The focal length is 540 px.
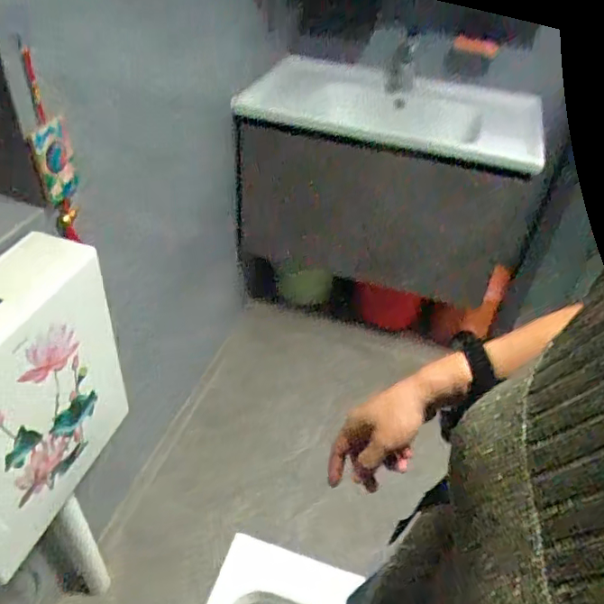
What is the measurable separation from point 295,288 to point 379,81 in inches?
27.97

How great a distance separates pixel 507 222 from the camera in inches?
63.66

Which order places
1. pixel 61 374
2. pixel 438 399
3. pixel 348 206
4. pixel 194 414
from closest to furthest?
pixel 438 399 < pixel 61 374 < pixel 348 206 < pixel 194 414

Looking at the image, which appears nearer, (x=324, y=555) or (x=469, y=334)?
(x=324, y=555)

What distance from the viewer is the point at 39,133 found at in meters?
0.794

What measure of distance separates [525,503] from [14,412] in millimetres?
681

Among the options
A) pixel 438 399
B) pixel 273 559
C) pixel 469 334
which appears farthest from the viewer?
pixel 469 334

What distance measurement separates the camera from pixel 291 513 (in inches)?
55.61

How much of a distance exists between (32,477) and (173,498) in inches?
28.30

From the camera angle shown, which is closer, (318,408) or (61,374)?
(61,374)

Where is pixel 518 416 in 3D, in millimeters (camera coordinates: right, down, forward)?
(120, 63, 296)

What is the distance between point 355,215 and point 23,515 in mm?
1066

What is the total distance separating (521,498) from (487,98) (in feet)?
4.980

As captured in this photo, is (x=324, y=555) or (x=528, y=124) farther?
(x=528, y=124)

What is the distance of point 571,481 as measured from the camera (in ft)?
0.820

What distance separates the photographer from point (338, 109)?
163.2cm

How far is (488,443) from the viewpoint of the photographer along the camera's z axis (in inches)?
12.05

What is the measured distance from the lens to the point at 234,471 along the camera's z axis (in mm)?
1500

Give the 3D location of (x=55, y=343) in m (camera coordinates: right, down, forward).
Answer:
(-0.356, 0.061, 0.774)

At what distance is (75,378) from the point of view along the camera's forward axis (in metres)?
0.833

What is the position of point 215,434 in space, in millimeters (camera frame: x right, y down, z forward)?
(-259, 400, 1609)

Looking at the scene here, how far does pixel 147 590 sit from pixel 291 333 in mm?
863

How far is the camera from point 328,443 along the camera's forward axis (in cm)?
153.8
